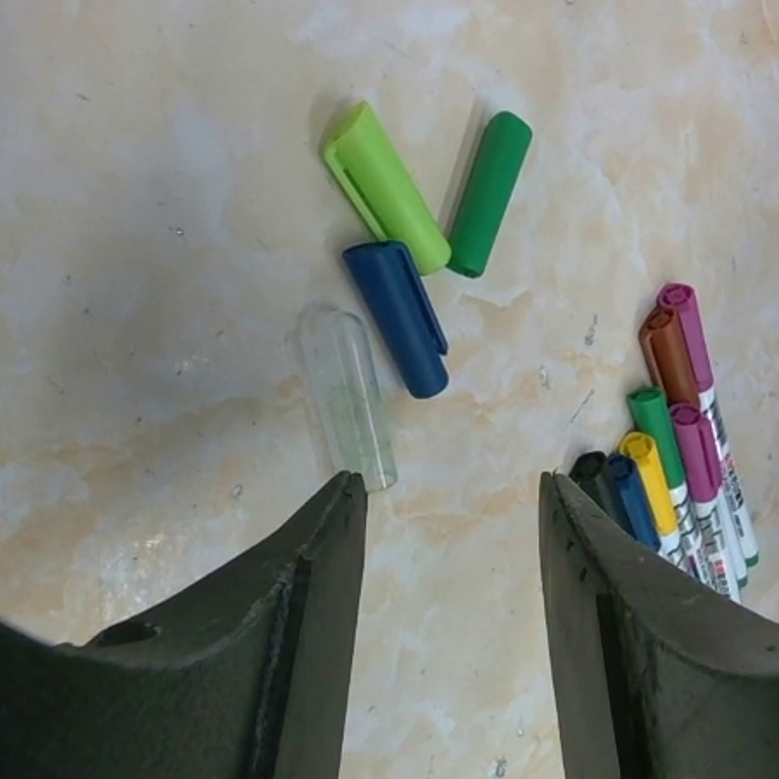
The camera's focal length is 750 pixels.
Which is the shorter reach from the fingertips, the blue cap seen at (x=380, y=261) or the magenta cap seen at (x=674, y=299)?
1) the blue cap
2) the magenta cap
1
